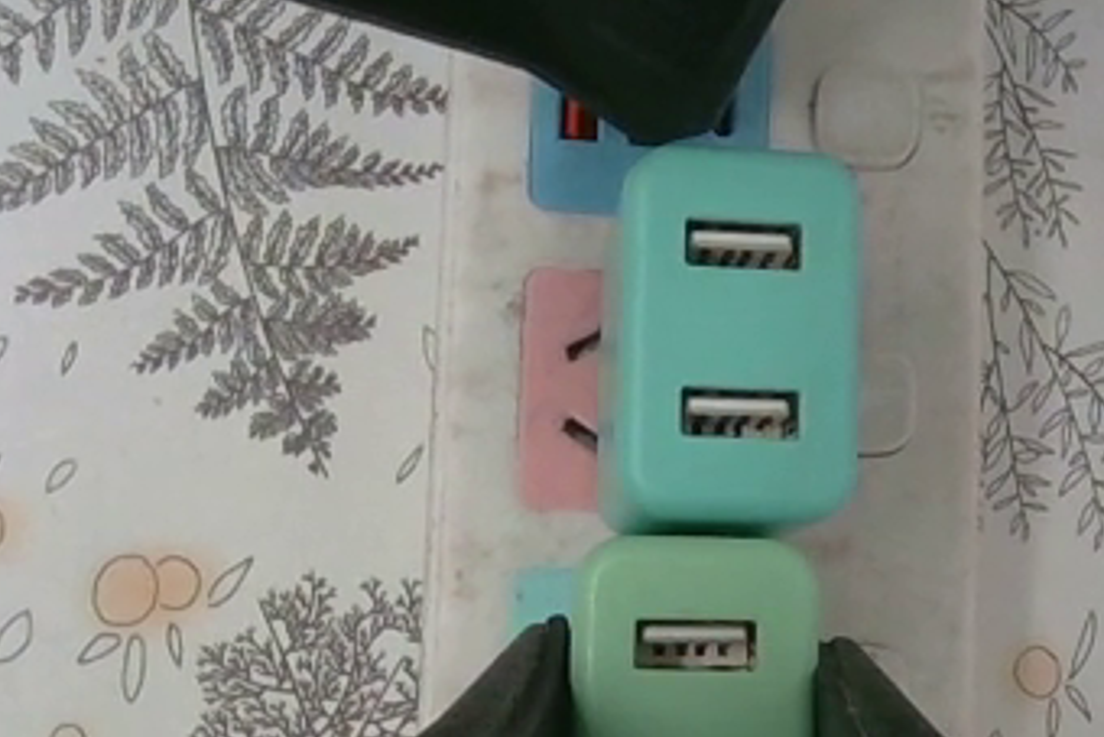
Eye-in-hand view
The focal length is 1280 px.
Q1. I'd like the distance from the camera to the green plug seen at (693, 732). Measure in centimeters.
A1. About 12.9 cm

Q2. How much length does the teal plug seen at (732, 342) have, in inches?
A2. About 1.6 in

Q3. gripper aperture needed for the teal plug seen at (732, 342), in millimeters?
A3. About 26 mm

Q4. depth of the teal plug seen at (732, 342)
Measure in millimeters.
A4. About 133 mm

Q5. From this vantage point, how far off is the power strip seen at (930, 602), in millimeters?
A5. About 181 mm

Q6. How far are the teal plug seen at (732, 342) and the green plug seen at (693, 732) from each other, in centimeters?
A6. About 4.0 cm

